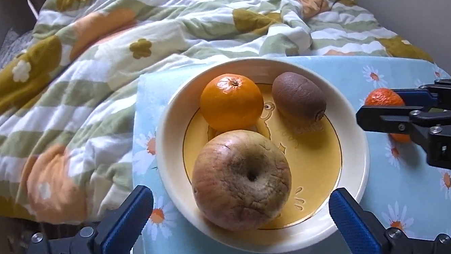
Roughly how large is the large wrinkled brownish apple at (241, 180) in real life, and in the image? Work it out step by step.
True span ≈ 6.6 cm
Edges: (233, 131), (249, 229)
Span in pixels = √((249 - 233)² + (229 - 131)²) = 99 px
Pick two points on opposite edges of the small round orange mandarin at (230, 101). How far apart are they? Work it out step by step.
True span ≈ 5.8 cm
Edges: (200, 106), (262, 97)
Span in pixels = √((262 - 200)² + (106 - 97)²) = 63 px
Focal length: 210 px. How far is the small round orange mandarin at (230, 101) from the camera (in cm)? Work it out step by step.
Depth = focal length · true span / span in pixels = 210 · 5.8 / 63 = 19.3 cm
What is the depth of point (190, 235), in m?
0.161
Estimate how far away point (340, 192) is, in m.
0.101
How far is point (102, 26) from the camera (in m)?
0.514
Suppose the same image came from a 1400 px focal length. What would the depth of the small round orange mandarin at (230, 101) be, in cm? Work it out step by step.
Depth = focal length · true span / span in pixels = 1400 · 5.8 / 63 = 128.9 cm
